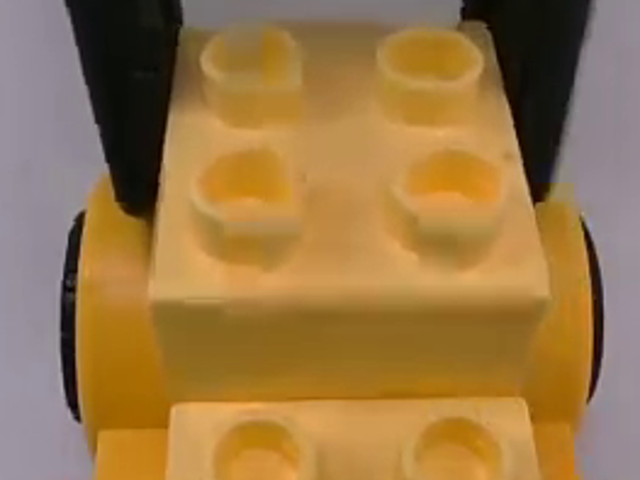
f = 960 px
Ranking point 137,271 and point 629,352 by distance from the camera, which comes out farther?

Point 629,352.

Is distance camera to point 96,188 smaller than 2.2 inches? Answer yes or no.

No.

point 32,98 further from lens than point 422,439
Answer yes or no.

Yes.

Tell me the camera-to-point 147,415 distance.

4.0 inches.

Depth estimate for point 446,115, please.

3.4 inches.

